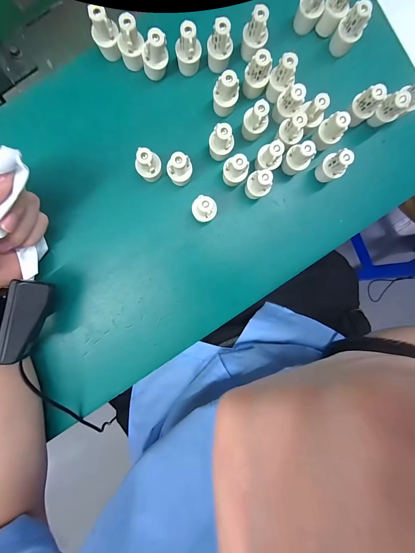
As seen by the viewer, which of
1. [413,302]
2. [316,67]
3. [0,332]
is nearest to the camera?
[0,332]

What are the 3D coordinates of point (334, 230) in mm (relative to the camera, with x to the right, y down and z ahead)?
(140, -50, 281)

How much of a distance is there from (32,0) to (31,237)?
9.76 inches

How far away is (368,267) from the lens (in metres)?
0.903

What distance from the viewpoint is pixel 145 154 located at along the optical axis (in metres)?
0.224

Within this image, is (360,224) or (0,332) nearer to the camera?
(0,332)

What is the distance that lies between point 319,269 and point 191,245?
29.3 centimetres

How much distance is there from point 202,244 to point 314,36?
0.804 feet

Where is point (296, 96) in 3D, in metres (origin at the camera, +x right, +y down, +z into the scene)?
(0.080, -0.161, 0.229)

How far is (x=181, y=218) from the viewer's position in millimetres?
273

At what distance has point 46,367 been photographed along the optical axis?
27.1cm

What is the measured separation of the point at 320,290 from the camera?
0.466 m

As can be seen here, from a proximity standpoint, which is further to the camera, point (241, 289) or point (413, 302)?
point (413, 302)

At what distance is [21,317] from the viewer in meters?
0.210

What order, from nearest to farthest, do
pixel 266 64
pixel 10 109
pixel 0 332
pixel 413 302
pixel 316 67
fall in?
pixel 0 332 < pixel 266 64 < pixel 10 109 < pixel 316 67 < pixel 413 302

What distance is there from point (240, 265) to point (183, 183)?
0.342 ft

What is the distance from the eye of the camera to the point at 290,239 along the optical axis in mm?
278

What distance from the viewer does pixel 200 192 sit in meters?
0.270

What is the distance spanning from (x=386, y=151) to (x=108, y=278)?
333 millimetres

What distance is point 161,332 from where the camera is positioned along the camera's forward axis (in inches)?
10.94

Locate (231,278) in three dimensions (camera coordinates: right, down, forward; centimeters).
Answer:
(2.6, 0.2, 28.0)

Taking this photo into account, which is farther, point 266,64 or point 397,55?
point 397,55

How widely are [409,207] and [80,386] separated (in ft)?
2.246
